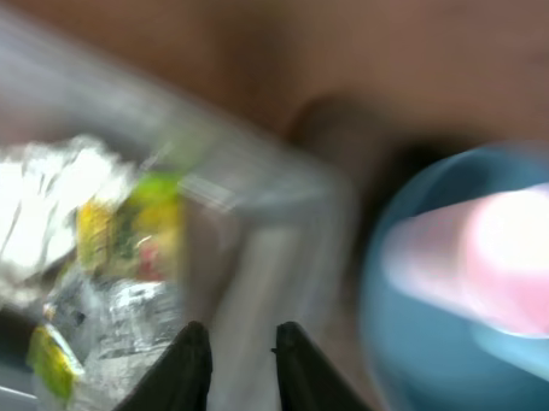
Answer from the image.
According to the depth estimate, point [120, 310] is 20.2 cm from the camera.
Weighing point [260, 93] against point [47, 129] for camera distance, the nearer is point [47, 129].
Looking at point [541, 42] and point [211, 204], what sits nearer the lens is point [211, 204].
